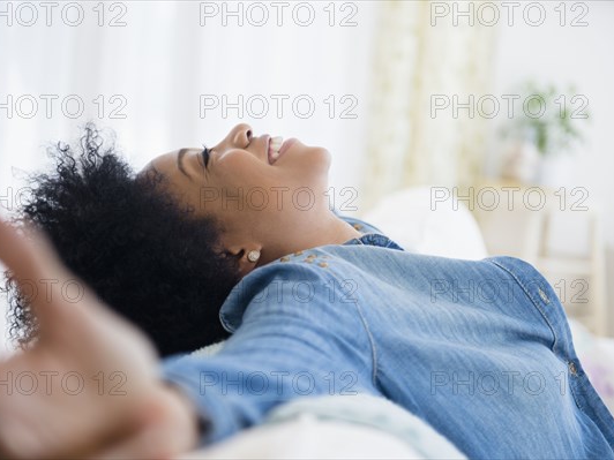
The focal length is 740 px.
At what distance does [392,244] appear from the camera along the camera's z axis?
4.00ft

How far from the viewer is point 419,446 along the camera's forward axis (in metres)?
0.62

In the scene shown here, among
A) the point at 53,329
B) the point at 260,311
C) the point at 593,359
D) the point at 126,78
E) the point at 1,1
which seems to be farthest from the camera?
the point at 126,78

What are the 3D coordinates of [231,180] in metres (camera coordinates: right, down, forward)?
(-0.11, -0.08, 1.13)

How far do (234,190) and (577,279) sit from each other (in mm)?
3267

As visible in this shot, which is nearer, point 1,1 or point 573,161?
point 1,1

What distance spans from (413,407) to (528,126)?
128 inches

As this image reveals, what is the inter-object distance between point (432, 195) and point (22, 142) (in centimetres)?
139

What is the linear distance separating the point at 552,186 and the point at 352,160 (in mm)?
1005

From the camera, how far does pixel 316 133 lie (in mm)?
3547

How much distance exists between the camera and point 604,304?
3.62 meters

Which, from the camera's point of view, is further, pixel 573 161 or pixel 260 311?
pixel 573 161

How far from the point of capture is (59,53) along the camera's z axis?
258cm

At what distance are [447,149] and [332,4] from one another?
0.95 meters

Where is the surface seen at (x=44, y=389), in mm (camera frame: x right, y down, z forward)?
(-133, 81, 376)

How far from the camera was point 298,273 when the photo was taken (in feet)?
2.75

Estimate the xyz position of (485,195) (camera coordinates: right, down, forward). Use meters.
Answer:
(0.93, -0.18, 3.87)

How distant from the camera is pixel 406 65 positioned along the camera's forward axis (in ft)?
12.5

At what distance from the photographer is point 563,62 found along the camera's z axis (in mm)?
3927

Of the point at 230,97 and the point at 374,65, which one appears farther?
the point at 374,65

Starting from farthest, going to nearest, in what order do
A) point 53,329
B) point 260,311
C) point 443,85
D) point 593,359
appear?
1. point 443,85
2. point 593,359
3. point 260,311
4. point 53,329

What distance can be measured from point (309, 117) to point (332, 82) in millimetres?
261

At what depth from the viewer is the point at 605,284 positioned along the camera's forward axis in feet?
12.7
